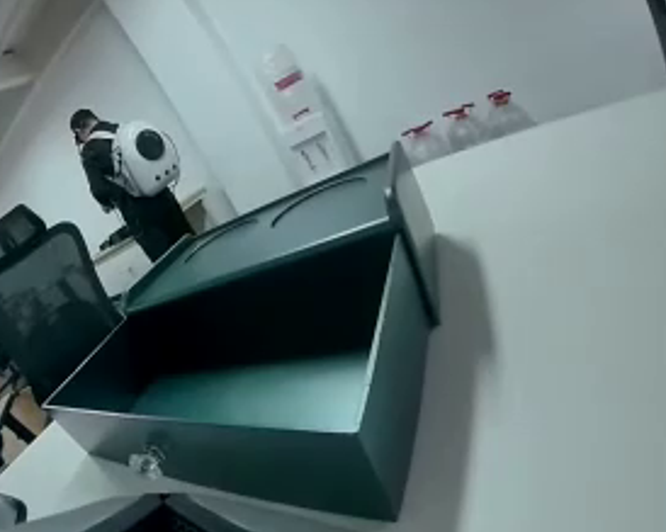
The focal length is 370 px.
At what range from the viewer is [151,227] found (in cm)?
149.5

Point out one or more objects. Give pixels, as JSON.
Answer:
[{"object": "box", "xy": [268, 348]}]

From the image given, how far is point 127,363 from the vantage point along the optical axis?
1.203ft

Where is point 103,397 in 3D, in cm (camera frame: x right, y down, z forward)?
(-24.2, 14.5, 32.9)

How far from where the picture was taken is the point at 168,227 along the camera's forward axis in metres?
1.543

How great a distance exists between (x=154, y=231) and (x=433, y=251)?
56.11 inches

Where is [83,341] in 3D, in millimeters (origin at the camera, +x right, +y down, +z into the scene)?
(-687, 207, 856)

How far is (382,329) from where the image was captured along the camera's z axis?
0.622 feet

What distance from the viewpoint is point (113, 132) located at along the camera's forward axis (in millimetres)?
1401

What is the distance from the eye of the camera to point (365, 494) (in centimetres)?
17.4

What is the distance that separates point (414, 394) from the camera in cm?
23.8

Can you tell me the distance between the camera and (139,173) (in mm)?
1336
